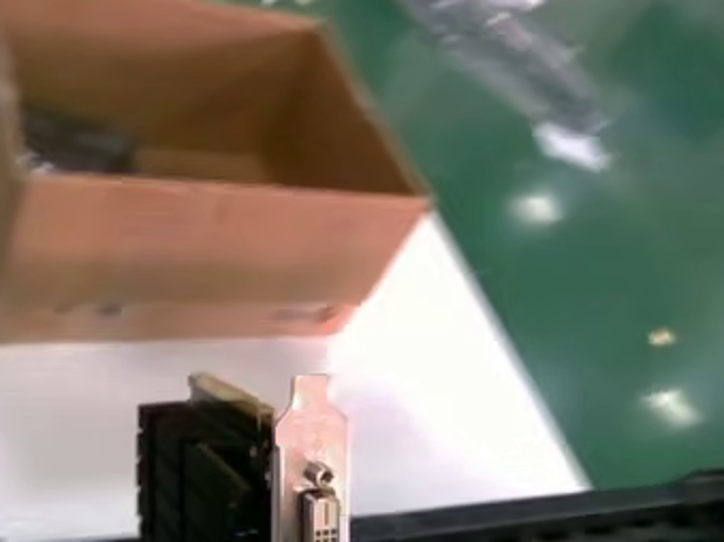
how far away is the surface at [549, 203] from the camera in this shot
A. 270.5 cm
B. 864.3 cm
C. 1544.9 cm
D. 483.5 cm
A
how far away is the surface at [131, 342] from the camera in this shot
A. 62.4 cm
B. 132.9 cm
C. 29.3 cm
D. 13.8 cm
A
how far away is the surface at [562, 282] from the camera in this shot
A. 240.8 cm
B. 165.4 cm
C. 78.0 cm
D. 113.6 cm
A
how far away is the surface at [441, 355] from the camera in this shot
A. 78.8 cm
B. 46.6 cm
A
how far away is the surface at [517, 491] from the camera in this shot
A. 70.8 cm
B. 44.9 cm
A
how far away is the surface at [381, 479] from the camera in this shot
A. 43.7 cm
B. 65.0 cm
B
